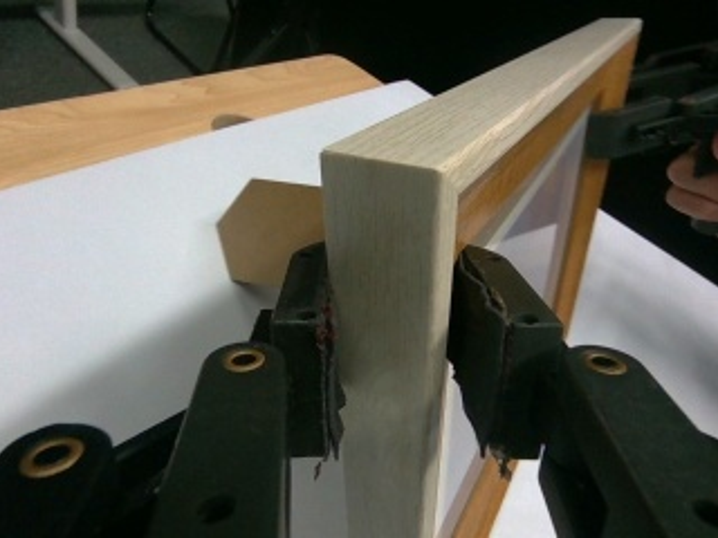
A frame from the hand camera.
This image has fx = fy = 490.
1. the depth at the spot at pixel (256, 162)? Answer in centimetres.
36.9 centimetres.
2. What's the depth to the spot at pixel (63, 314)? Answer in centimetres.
23.1 centimetres.
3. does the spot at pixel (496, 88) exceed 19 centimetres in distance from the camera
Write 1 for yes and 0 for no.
0
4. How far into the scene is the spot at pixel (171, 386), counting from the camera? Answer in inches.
8.9 inches.
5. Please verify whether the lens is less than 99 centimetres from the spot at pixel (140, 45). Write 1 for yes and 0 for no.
0
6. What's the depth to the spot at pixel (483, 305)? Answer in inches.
3.3 inches.
